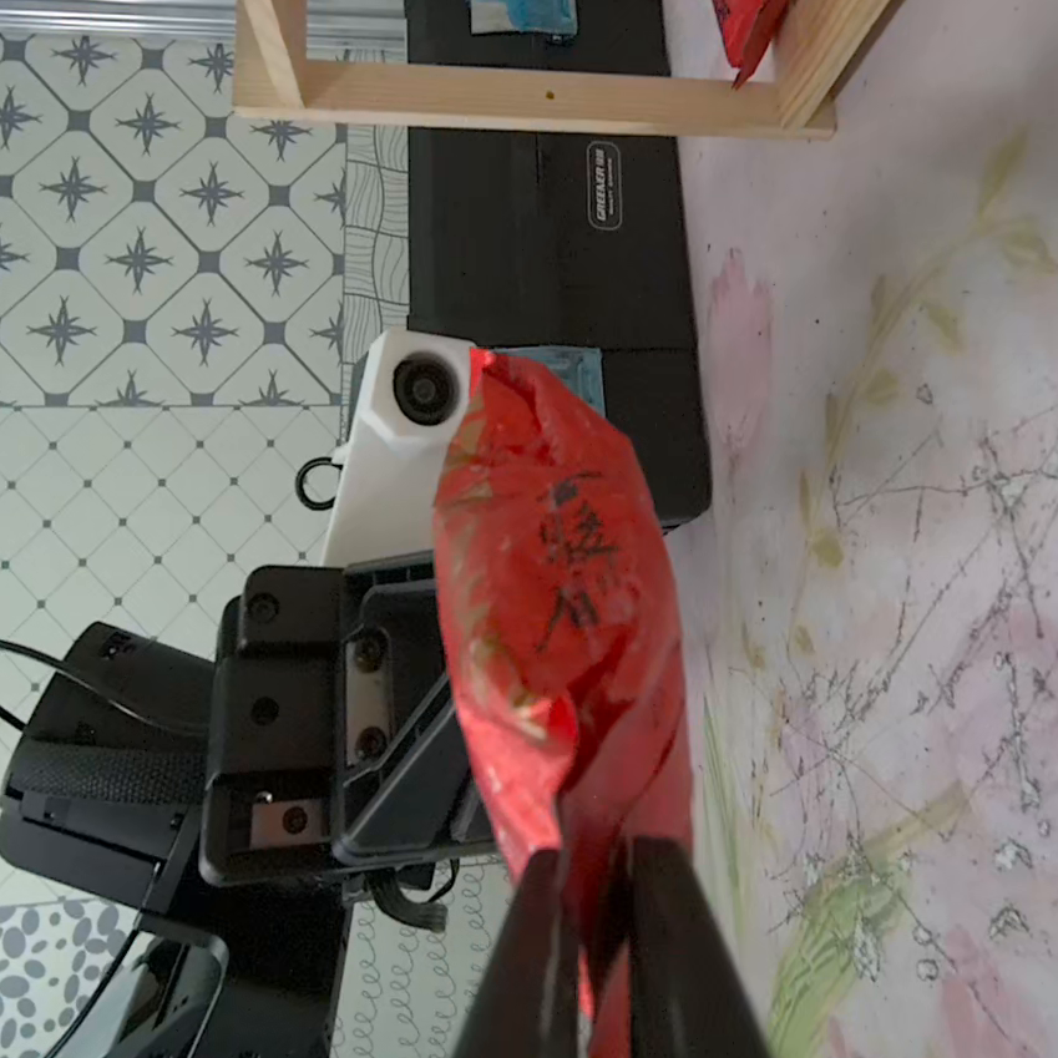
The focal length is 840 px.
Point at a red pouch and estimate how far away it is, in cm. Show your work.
Position in the image: (553, 573)
Edge pixels: (468, 746), (685, 709)
Size in the image = sqrt((685 - 468)^2 + (746 - 709)^2) = 220 px
True size ≈ 2.6 cm
Distance from the camera = focal length * true size / size in the image = 840 * 2.6 / 220 = 9.9 cm
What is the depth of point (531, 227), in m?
0.52
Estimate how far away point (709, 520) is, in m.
0.52
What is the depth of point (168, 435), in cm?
69.0
